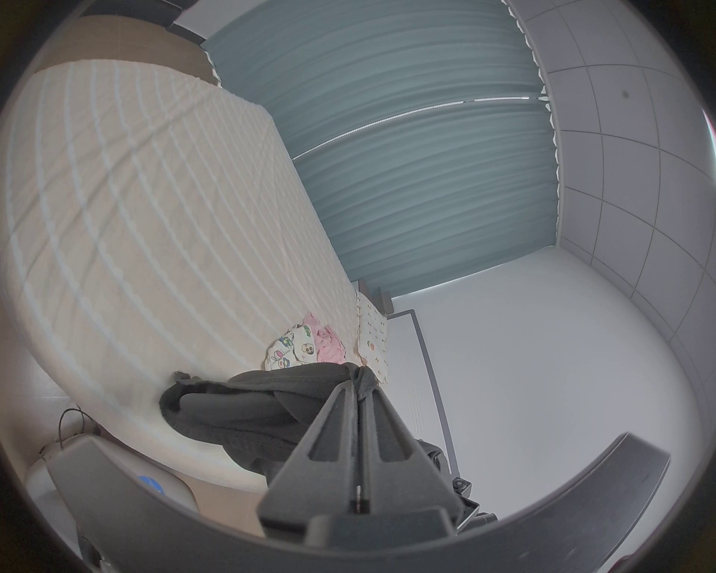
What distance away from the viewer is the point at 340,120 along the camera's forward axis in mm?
1243

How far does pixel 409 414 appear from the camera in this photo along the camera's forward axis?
3.666ft

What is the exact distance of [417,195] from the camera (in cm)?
157.7

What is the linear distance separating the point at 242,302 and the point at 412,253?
67.83 inches

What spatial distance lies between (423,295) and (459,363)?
34.49 inches

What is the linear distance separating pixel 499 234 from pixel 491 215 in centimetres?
25.2

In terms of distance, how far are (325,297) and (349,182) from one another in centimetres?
107.1

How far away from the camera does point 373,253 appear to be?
191.7 centimetres

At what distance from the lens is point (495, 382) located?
3.419 ft

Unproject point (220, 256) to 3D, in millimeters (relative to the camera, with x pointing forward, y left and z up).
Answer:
(430, 350, 75)

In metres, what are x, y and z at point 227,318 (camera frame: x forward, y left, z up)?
(0.406, 0.309, -0.078)

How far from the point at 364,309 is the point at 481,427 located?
1.176 meters

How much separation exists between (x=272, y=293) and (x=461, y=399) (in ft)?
4.224

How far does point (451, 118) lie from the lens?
1.179 metres

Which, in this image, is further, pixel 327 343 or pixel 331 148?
pixel 331 148

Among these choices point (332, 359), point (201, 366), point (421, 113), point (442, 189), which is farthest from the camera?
point (442, 189)

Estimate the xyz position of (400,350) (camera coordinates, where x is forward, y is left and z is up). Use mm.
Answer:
(1569, -367, -540)

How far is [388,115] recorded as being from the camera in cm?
121.0

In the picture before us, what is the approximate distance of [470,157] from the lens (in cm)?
134.6

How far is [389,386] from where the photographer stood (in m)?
1.335

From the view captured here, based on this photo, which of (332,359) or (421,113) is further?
(421,113)

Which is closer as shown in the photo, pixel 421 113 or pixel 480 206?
pixel 421 113

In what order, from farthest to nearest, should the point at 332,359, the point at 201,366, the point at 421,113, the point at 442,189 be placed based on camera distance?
the point at 442,189
the point at 421,113
the point at 332,359
the point at 201,366
